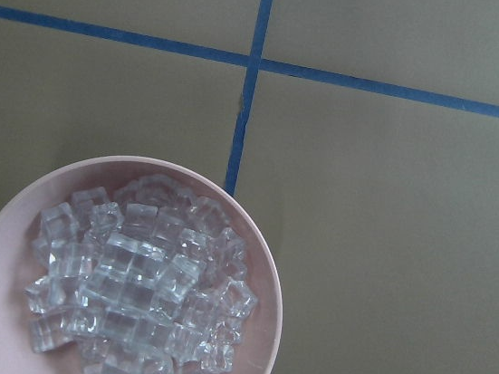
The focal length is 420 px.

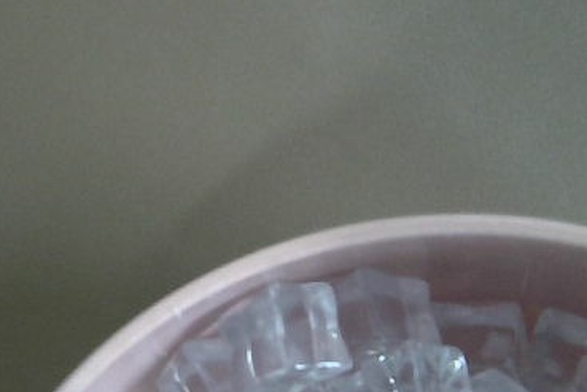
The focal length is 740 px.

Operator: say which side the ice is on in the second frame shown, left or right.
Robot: right
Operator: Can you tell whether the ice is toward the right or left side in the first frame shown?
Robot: left
